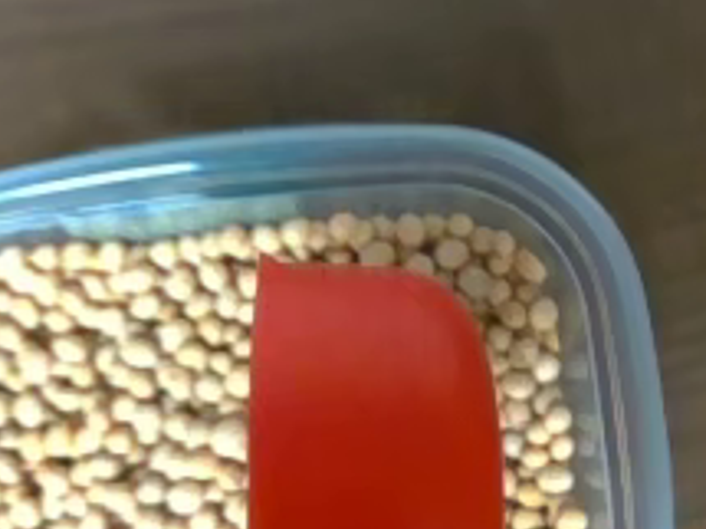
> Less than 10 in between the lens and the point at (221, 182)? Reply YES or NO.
YES.
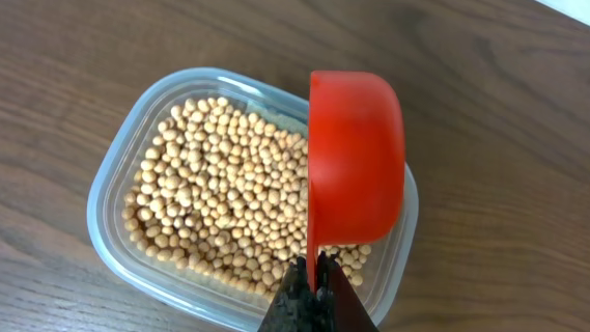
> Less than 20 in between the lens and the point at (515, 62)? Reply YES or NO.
YES.
